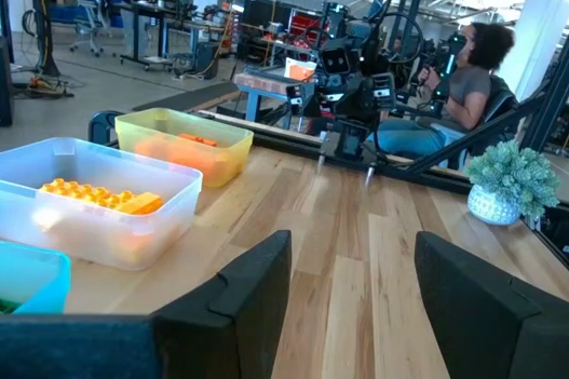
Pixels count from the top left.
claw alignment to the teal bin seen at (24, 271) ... 8.7 in left, 3.2 in down.
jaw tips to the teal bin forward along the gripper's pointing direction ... 4.3 in.
